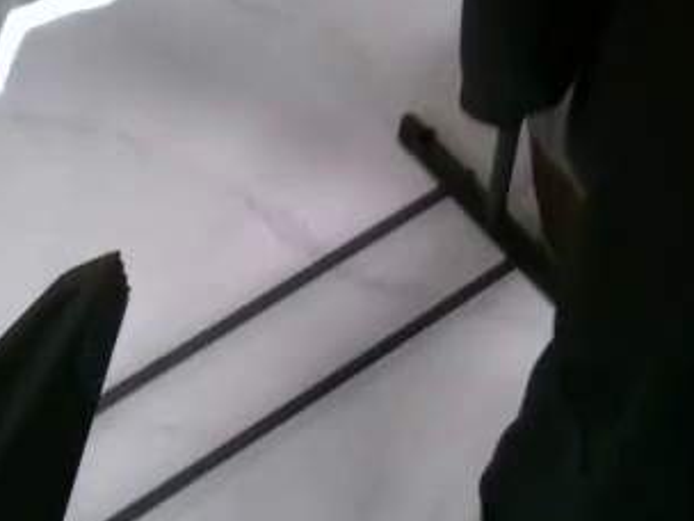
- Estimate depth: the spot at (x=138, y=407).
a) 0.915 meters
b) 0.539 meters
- a
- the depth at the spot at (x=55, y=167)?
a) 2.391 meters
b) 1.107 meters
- b
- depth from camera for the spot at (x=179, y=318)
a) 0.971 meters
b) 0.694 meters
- a
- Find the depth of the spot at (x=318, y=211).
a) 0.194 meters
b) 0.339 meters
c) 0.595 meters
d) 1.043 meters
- d
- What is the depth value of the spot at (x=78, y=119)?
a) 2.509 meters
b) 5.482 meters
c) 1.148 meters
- c
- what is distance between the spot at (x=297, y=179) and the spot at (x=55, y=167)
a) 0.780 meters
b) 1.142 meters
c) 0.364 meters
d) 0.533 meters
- c
